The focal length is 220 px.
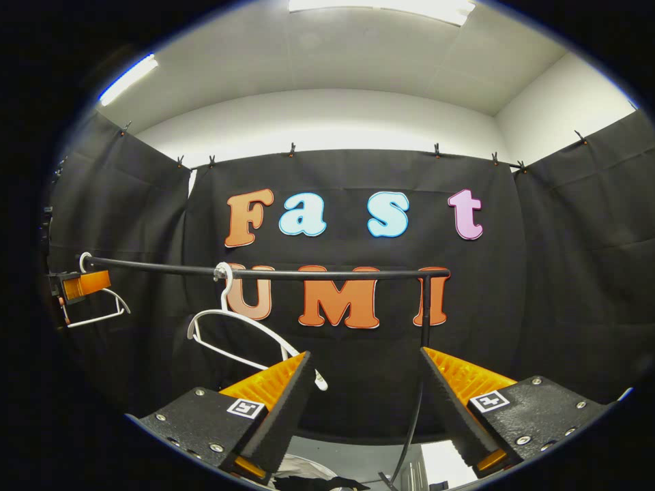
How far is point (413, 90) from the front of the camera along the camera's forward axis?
146.3cm

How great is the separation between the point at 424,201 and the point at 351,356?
95.4 cm

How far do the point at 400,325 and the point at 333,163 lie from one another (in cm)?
102.0

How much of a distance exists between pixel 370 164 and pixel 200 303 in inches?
51.54

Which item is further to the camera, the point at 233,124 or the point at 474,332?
the point at 233,124

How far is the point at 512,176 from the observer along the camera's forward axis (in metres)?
0.98

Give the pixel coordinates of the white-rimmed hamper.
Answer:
(295,468)

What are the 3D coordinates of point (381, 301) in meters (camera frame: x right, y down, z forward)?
(0.238, 0.290, 0.927)

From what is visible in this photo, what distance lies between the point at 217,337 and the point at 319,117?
6.113ft

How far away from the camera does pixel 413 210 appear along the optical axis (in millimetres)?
1014

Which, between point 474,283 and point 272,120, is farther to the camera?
point 272,120

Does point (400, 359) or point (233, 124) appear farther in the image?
point (233, 124)

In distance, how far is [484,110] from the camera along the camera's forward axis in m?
1.46

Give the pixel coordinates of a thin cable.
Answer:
(412, 431)

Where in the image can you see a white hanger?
(242, 327)

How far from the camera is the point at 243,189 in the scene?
3.790ft

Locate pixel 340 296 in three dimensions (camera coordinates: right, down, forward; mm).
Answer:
(53, 263, 949)

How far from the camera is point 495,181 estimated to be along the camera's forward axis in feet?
3.27

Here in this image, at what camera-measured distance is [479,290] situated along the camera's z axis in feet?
2.86

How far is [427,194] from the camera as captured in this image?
1027 millimetres
